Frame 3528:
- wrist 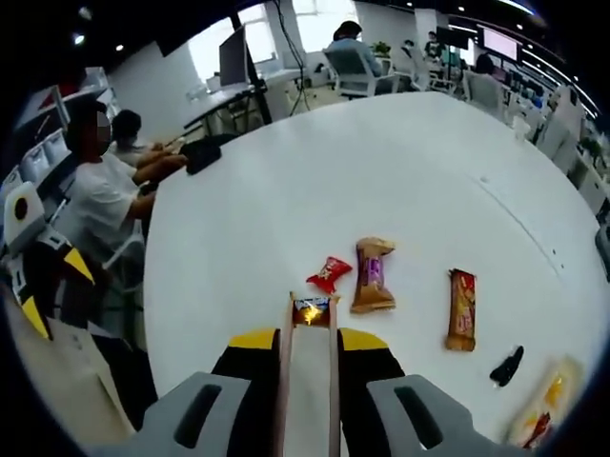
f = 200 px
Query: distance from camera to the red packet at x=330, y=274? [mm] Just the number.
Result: 190
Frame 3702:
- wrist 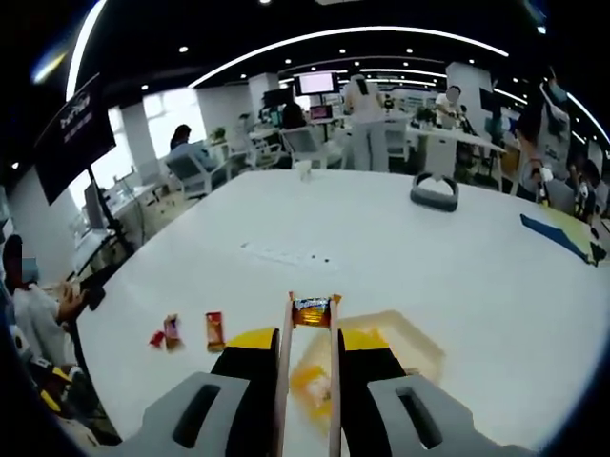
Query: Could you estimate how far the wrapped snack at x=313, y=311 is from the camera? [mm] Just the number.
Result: 125
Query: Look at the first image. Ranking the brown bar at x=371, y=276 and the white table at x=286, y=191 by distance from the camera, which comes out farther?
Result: white table
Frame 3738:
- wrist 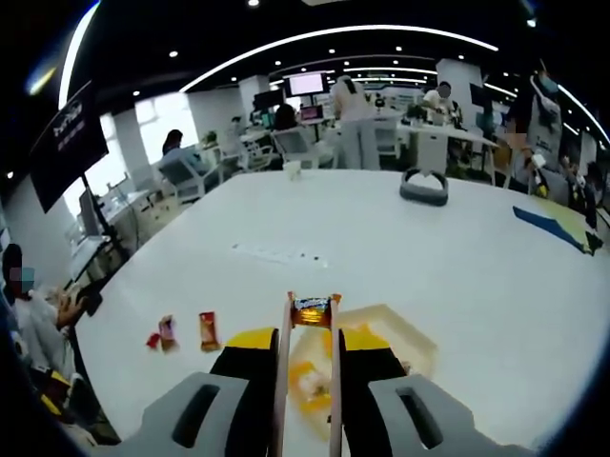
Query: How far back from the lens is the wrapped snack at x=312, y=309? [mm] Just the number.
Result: 127
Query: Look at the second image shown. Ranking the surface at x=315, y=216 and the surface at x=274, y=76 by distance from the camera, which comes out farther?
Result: surface at x=274, y=76
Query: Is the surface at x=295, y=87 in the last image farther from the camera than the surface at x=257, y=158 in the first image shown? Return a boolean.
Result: True
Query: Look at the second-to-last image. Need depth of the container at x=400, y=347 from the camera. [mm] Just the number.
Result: 243
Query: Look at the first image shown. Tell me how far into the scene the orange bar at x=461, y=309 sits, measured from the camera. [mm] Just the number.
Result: 141
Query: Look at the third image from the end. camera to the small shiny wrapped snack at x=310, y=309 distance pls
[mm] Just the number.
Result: 127
